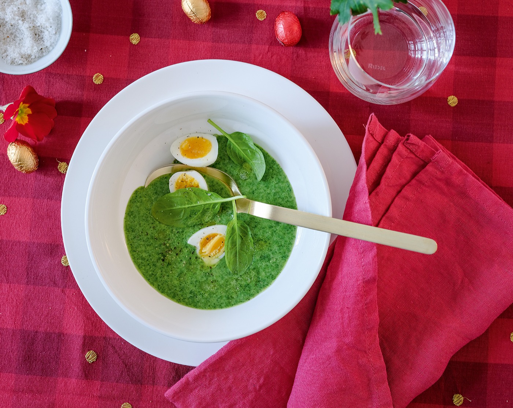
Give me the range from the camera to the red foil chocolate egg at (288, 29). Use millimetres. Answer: It's 444 millimetres away.
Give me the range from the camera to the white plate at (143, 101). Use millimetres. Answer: It's 432 millimetres away.
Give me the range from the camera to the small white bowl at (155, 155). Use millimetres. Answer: It's 453 millimetres away.
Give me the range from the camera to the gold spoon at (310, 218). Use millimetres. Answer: It's 407 millimetres away.
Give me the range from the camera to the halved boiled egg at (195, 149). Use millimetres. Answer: It's 450 millimetres away.
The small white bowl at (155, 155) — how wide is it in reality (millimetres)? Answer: Close to 172 millimetres.
